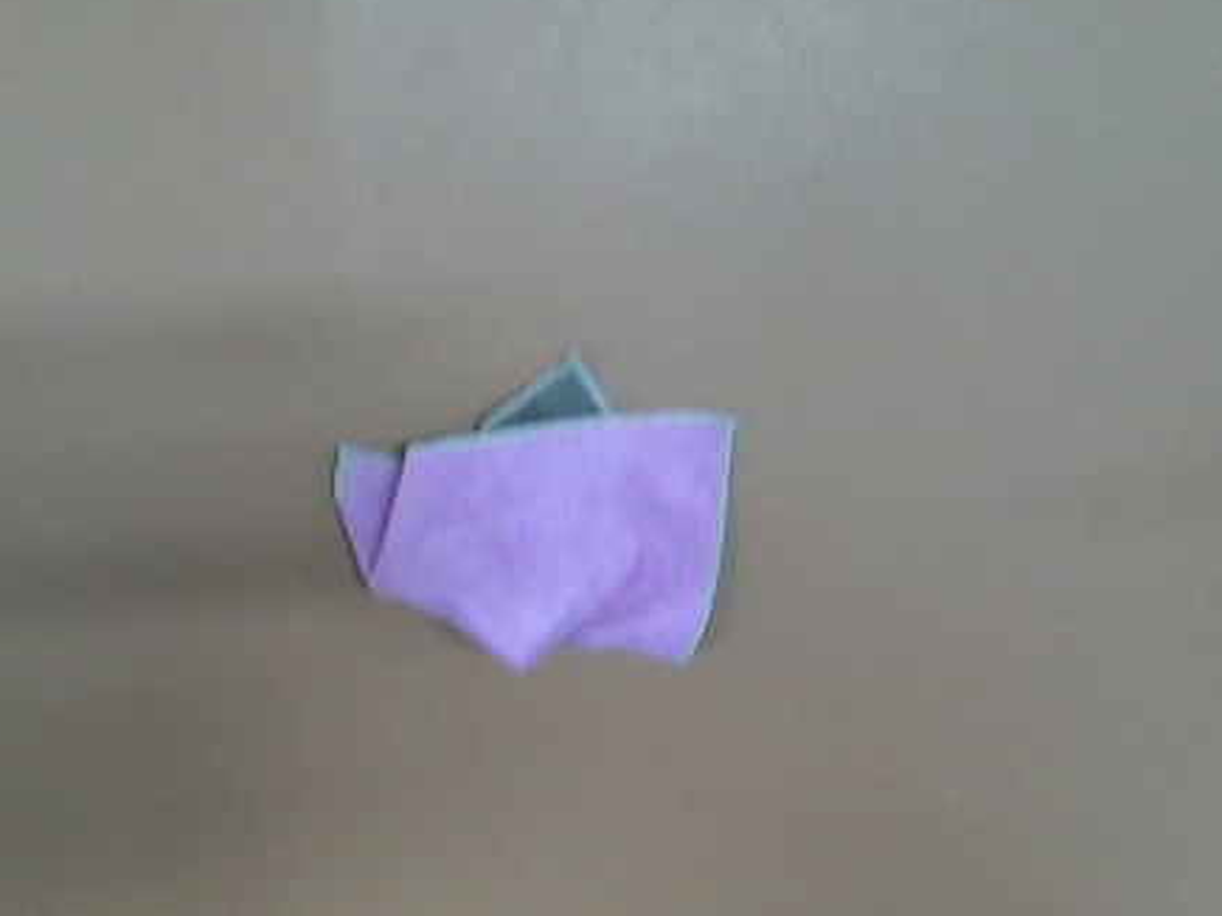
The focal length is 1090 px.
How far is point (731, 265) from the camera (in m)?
0.528
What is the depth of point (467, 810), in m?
0.623
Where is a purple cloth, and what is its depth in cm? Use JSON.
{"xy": [546, 535], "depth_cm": 54.7}
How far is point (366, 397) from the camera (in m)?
0.539
